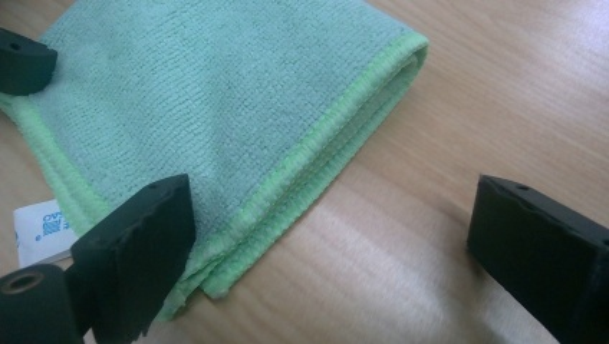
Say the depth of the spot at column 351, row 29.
92 mm
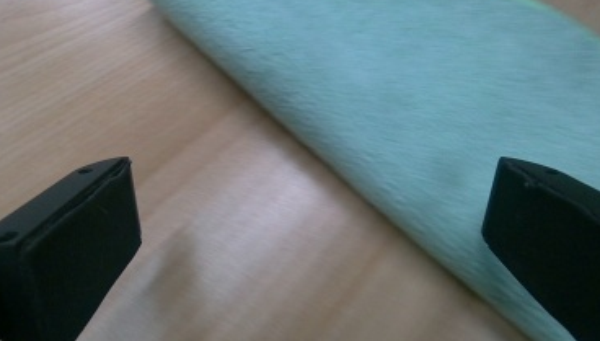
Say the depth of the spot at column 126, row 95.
137 mm
